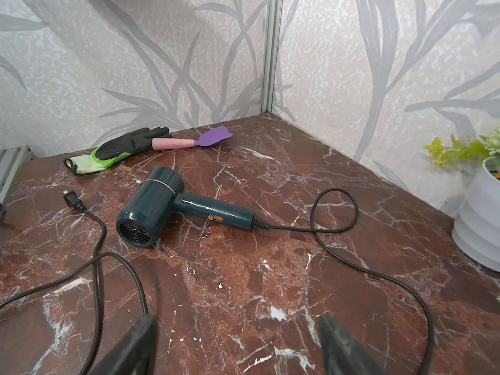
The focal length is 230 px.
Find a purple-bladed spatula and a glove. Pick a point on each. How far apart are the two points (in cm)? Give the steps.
Purple-bladed spatula: pixel (219, 134), depth ≈ 59.9 cm
Glove: pixel (133, 143), depth ≈ 56.1 cm
Gap across the image ≈ 21.0 cm
Depth gap = 59.9 − 56.1 = 3.8 cm
Total distance = √(gap across the image² + depth gap²) = √(21.0² + 3.8²) = 21.3 cm
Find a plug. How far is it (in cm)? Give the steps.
Pixel: (72, 201)
Opposite edges: (64, 190), (80, 211)
Apparent size = √((80 − 64)² + (211 − 190)²) = 26 px
Actual size ≈ 4.5 cm
Depth = focal length × actual size / apparent size = 230 × 4.5 / 26 = 39.8 cm
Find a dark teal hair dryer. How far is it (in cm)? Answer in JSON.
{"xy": [158, 198], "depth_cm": 34.7}
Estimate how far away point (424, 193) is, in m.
0.456
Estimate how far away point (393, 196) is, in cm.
44.5
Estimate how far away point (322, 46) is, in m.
0.582
